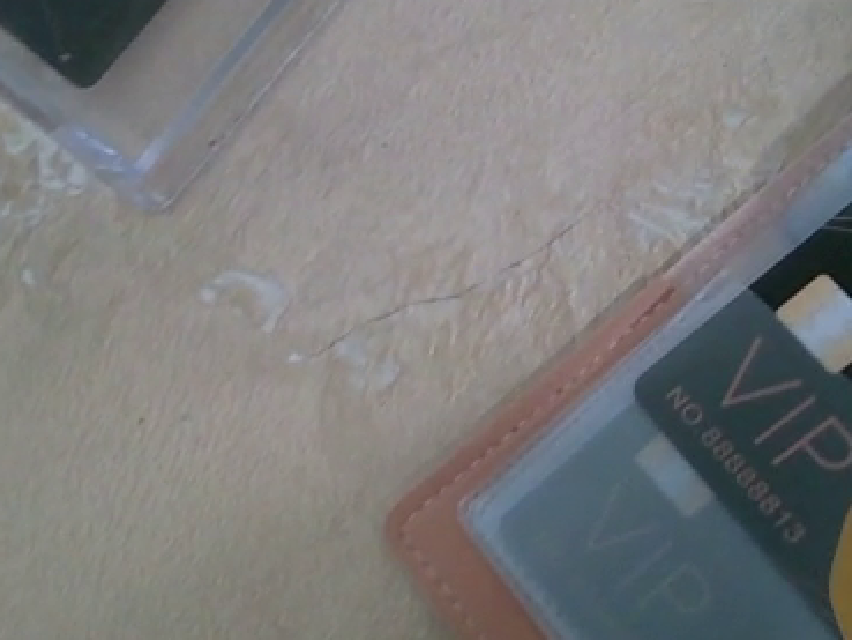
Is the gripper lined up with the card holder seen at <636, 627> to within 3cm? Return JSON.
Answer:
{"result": false}
